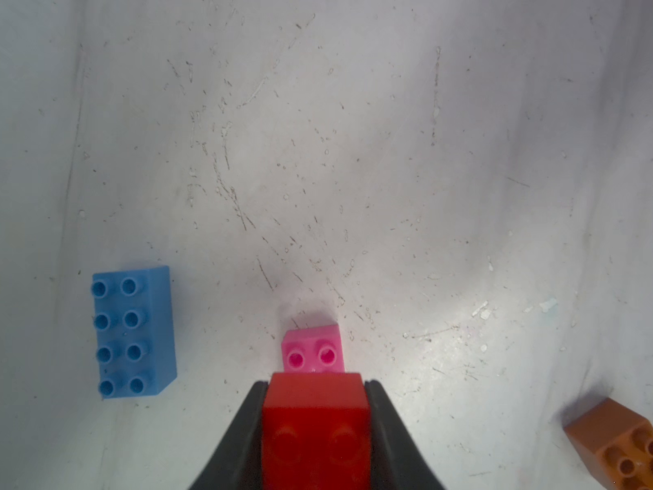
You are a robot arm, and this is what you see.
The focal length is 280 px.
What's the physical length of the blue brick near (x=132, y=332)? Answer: A ruler laid along the blue brick near (x=132, y=332) would read about 61 mm.
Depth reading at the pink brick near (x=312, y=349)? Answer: The camera depth at the pink brick near (x=312, y=349) is 144 mm.
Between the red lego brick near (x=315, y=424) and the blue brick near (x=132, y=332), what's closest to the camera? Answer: Depth-wise, of the red lego brick near (x=315, y=424) and the blue brick near (x=132, y=332), the nearer is the red lego brick.
